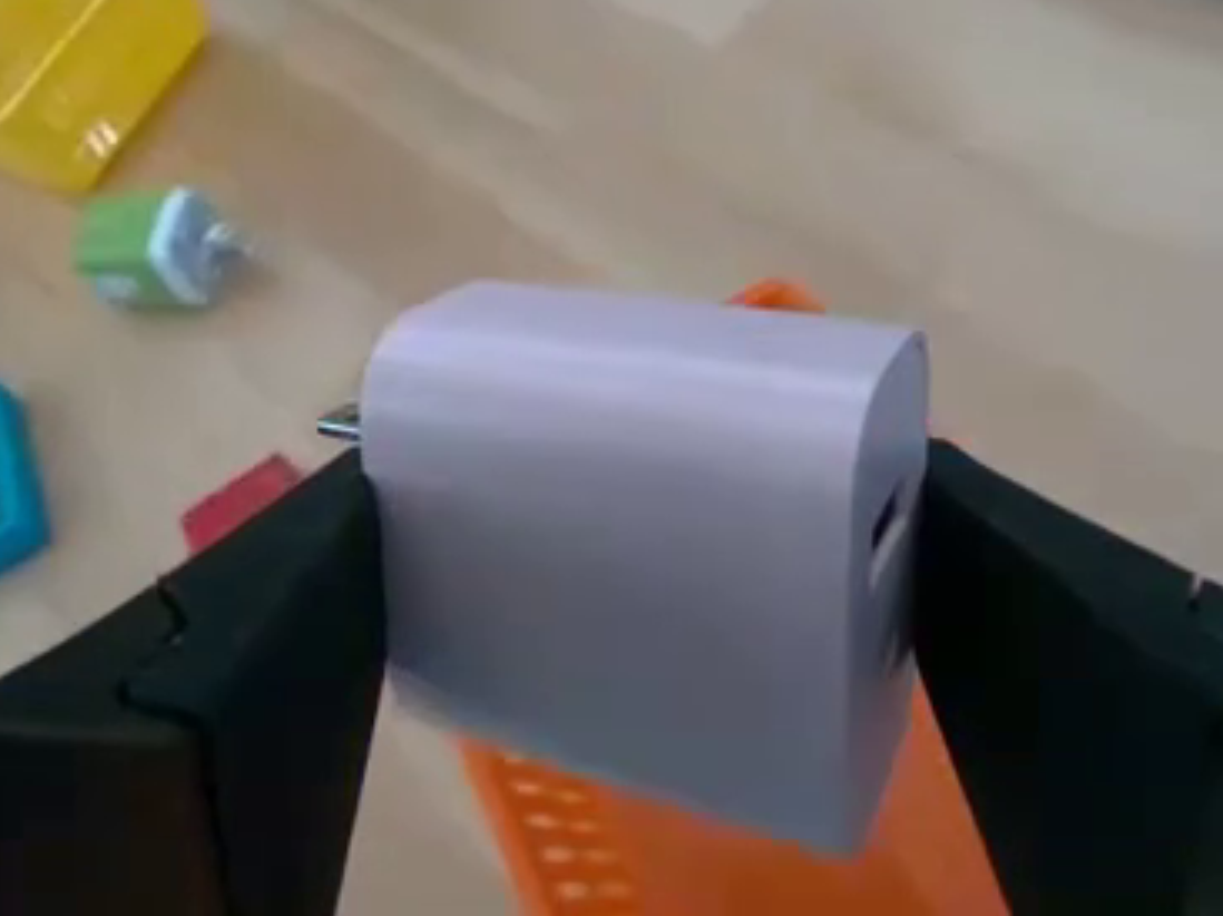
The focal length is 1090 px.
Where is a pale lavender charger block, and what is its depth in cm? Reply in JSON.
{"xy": [643, 566], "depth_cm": 8.6}
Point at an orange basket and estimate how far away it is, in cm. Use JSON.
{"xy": [643, 837], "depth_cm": 22.8}
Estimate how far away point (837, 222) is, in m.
0.33
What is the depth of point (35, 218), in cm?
41.6
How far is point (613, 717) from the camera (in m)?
0.09
